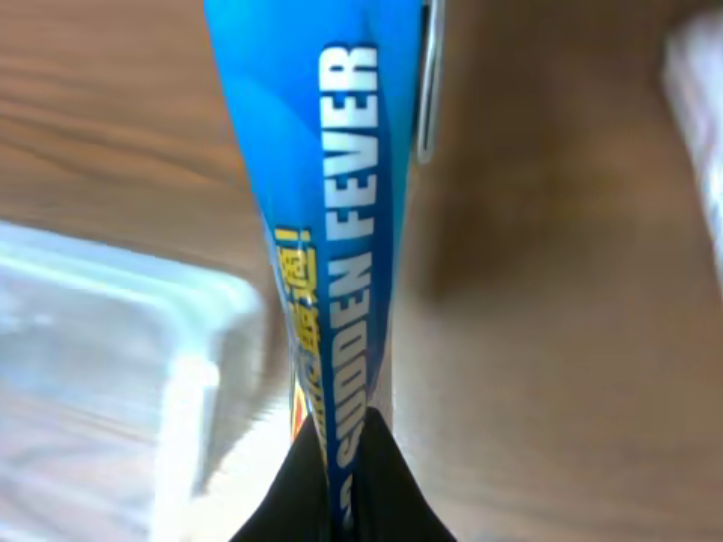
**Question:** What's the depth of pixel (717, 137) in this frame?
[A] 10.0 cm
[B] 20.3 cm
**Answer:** B

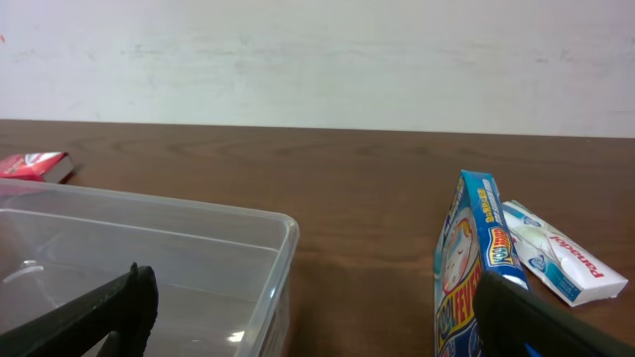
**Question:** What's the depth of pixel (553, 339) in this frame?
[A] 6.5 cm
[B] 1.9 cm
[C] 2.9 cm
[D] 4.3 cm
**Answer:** A

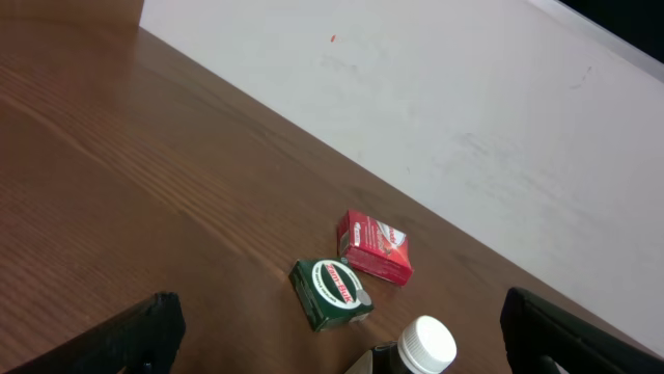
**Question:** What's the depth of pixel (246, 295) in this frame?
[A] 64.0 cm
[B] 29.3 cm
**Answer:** B

